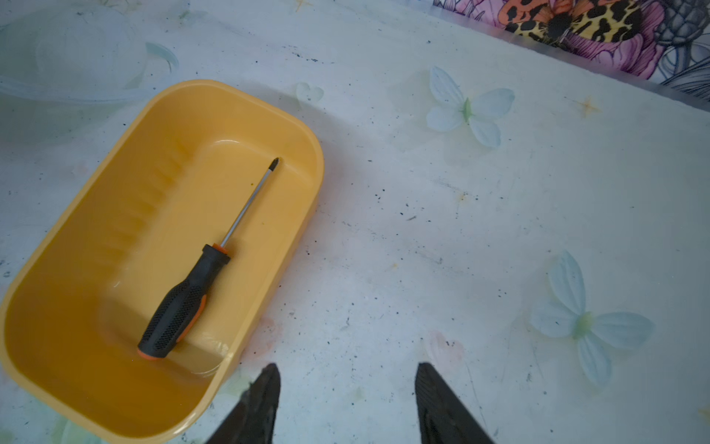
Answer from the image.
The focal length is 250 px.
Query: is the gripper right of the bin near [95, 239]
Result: Yep.
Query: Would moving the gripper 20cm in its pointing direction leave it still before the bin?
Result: Nope.
